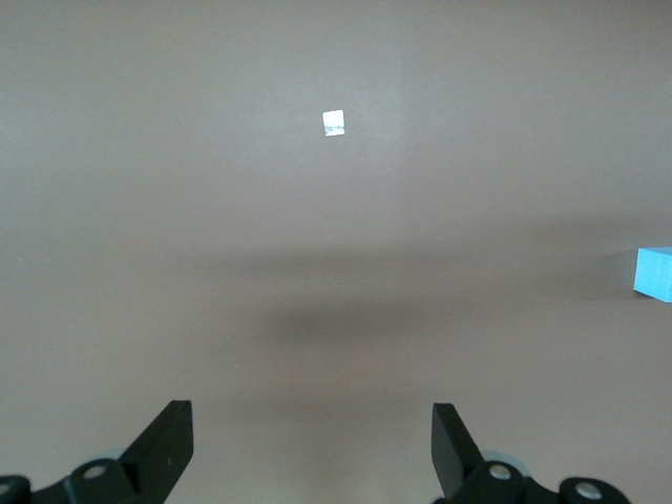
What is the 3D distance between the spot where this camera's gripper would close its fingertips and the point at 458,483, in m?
0.066

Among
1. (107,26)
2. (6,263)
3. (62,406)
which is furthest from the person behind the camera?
(62,406)

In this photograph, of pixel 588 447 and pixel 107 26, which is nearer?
pixel 107 26

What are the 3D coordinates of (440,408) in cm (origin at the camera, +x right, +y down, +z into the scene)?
(3.5, 5.3, 14.2)

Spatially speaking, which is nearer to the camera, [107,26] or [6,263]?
[107,26]

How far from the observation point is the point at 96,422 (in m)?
0.622

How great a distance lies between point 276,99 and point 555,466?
2.258ft

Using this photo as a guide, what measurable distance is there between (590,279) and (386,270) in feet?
0.945

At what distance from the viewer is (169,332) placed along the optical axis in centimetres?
58.8

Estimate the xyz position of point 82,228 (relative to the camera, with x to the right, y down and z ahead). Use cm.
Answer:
(-35.3, -3.9, 55.5)

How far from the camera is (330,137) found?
52.7 centimetres

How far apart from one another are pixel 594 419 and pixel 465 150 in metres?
0.457

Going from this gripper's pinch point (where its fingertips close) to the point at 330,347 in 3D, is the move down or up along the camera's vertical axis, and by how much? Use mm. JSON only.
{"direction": "down", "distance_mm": 69}

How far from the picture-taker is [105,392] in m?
0.610

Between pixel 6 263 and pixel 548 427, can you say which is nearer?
pixel 6 263

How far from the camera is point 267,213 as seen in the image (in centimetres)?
54.9

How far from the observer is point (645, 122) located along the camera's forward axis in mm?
521

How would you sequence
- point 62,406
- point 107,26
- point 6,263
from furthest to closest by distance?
1. point 62,406
2. point 6,263
3. point 107,26

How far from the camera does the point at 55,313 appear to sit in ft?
1.911

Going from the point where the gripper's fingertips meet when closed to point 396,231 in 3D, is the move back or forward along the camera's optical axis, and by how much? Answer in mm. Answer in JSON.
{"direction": "forward", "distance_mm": 390}

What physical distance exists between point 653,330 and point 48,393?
902 mm

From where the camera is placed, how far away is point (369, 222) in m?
0.551

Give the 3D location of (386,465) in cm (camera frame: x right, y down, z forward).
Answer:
(7.5, 32.9, 63.6)

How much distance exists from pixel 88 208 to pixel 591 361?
29.44 inches

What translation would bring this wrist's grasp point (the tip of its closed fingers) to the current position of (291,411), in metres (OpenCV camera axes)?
(-0.062, 0.172, 0.451)

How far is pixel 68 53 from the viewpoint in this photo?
50.5 cm

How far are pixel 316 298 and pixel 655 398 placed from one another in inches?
21.00
